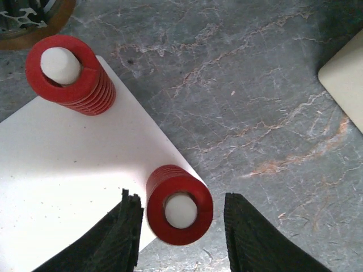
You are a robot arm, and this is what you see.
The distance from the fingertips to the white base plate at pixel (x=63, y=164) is 9 cm.
